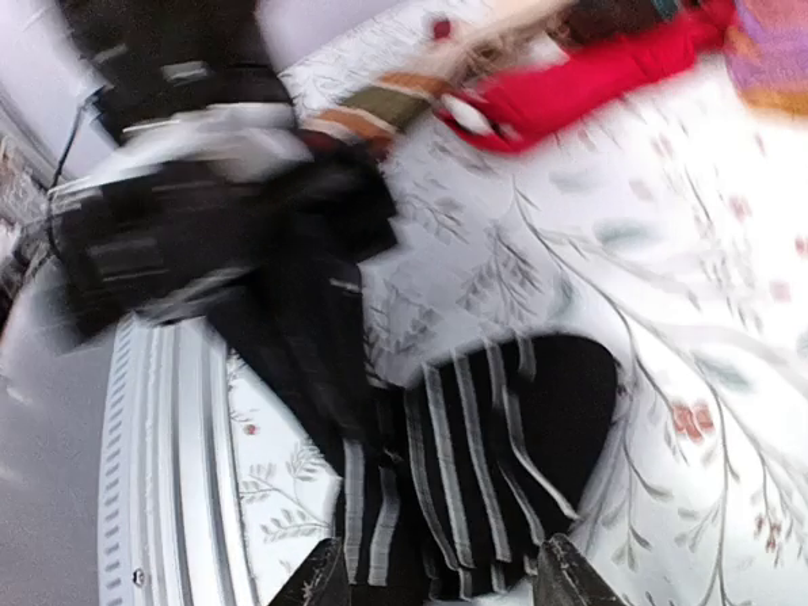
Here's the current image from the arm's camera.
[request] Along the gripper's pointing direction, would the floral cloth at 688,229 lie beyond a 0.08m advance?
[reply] yes
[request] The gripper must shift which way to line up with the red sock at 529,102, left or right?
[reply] right
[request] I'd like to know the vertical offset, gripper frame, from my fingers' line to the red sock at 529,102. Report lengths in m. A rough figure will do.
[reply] 0.10 up
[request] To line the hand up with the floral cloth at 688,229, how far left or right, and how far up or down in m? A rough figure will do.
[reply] 0.11 to the right, 0.05 up
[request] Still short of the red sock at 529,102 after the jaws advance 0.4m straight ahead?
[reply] no
